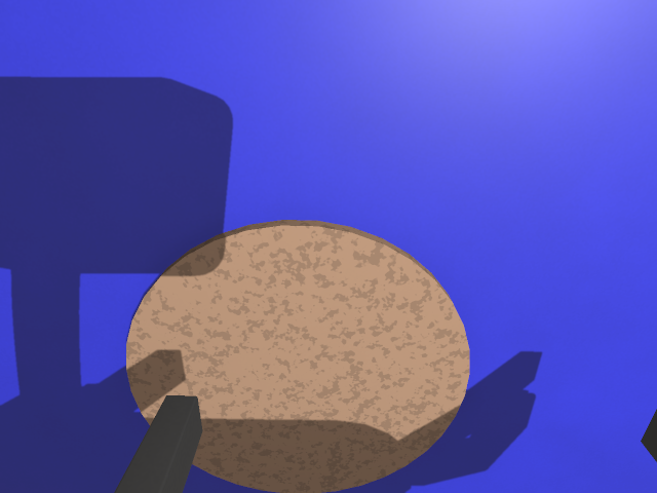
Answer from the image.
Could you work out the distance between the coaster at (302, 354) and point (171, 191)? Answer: About 5.9 centimetres.
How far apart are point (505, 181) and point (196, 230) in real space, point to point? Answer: About 8.2 centimetres.
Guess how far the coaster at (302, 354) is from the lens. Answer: About 12.6 centimetres.
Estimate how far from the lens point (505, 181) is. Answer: About 10.8 centimetres.
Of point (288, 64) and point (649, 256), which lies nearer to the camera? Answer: Point (288, 64).
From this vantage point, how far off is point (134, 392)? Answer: About 13.2 centimetres.
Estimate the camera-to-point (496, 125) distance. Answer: About 10.2 centimetres.
